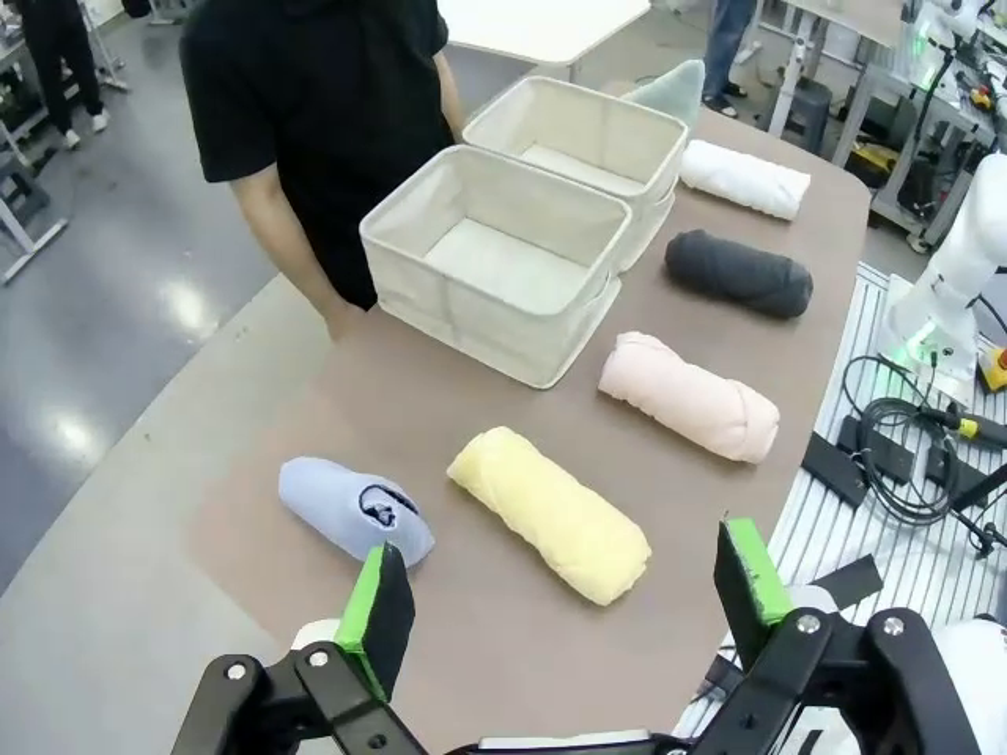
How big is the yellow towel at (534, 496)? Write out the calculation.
Actual size ≈ 21.9 cm
Edge pixels: (470, 441), (634, 581)
Apparent size = √((634 - 470)² + (581 - 441)²) = 216 px
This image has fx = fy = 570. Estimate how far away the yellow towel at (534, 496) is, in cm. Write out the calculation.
Distance from the camera = focal length · actual size / apparent size = 570 · 21.9 / 216 = 57.8 cm
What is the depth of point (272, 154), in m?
0.706
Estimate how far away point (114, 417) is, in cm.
170.1
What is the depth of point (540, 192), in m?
0.733
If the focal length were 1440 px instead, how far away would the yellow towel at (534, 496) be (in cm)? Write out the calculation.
Distance from the camera = focal length · actual size / apparent size = 1440 · 21.9 / 216 = 146.0 cm
